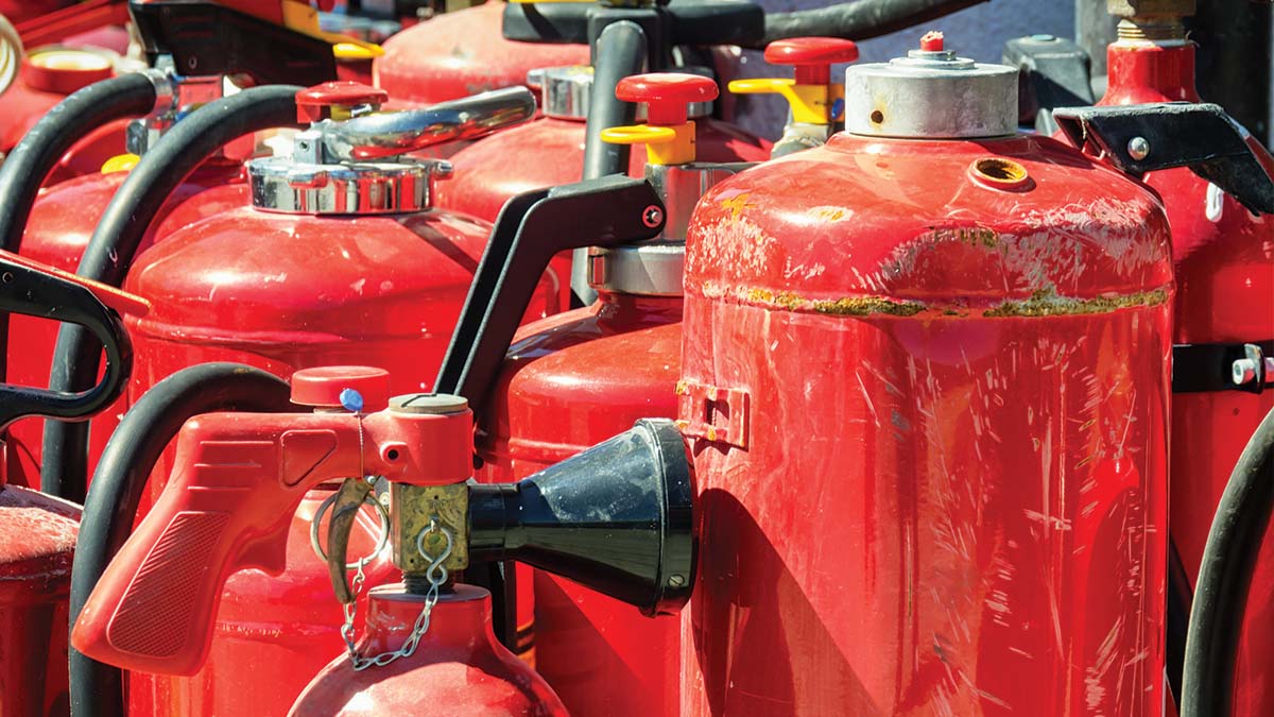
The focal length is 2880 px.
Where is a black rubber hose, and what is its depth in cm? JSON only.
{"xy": [127, 241], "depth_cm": 164.6}
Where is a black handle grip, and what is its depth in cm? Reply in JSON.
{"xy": [530, 259], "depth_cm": 141.5}
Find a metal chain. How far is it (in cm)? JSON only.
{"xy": [420, 619], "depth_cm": 122.4}
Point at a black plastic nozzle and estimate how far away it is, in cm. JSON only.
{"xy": [601, 518], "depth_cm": 123.6}
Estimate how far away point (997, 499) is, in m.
1.184
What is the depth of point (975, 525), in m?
1.185
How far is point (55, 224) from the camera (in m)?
1.769
